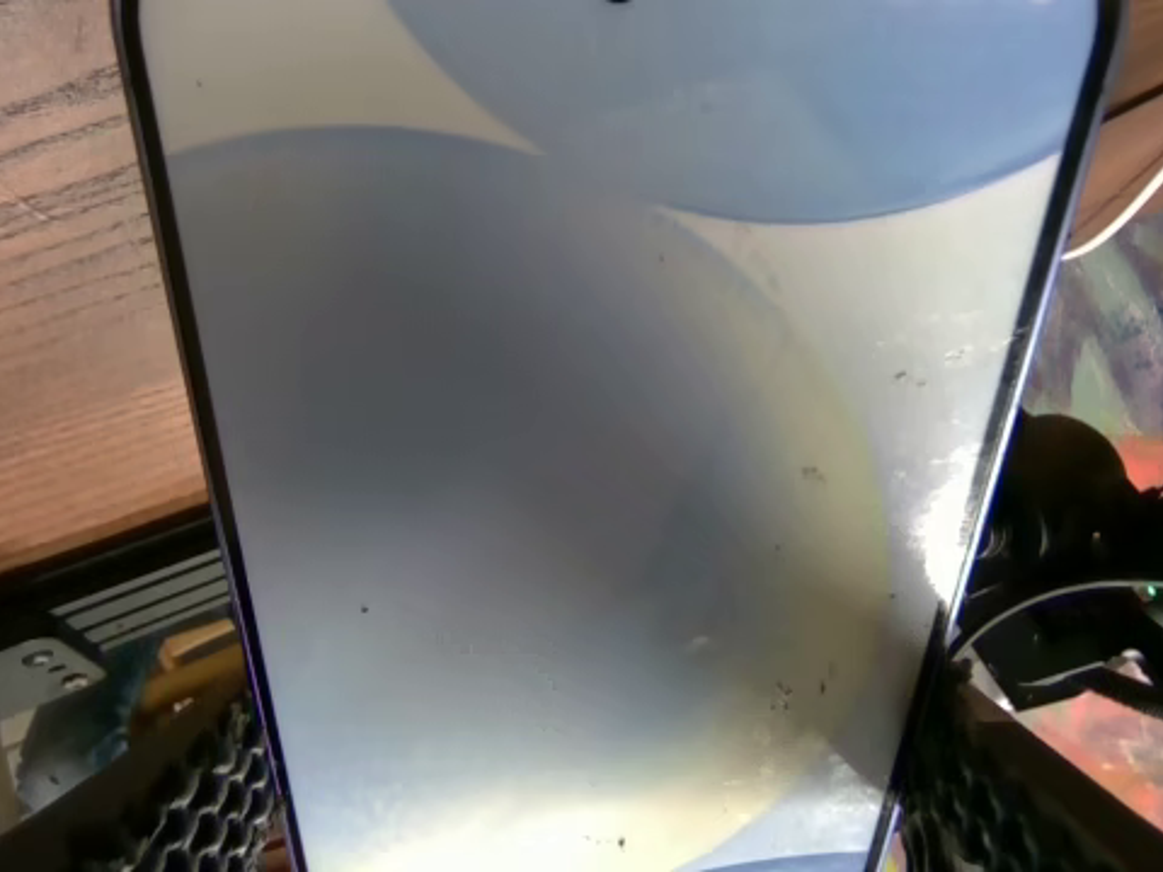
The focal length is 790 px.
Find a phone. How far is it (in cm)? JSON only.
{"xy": [609, 253], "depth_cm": 6.7}
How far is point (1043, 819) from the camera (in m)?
0.069
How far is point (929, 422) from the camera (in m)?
0.074
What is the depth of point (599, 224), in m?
0.065
